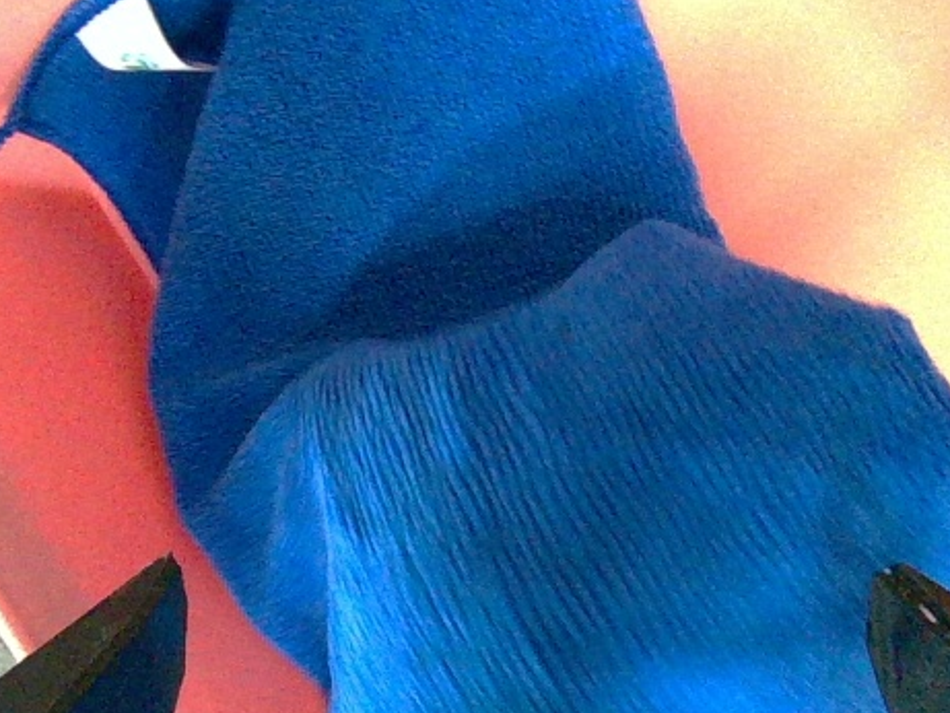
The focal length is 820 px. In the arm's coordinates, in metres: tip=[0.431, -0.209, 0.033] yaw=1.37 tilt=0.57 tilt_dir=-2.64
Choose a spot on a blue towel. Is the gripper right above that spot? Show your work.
Blue towel: pixel (567, 516)
Going straight down, the gripper lands at: (539, 556)
Error right in the image ≈ 0.003 m
Error up in the image ≈ 0.006 m
Image right, in the arm's axes = (cos(yaw), sin(yaw)) = (cos(1.37), sin(1.37)) = (0.199, 0.980)
Image up, in the arm's axes = (-sin(yaw), cos(yaw)) = (-0.980, 0.199)
Move = error right * image right + error up * image up = 0.003 * (0.199, 0.980) + 0.006 * (-0.980, 0.199) = (-0.005, 0.004) m
Target = tip + move = (0.431, -0.209) + (-0.005, 0.004) = (0.426, -0.205) m
Length of the move = sqrt((-0.005)^2 + 0.004^2) = 0.006 m
Lined up (within 0.02 m)? 0.006 < 0.02, so yes
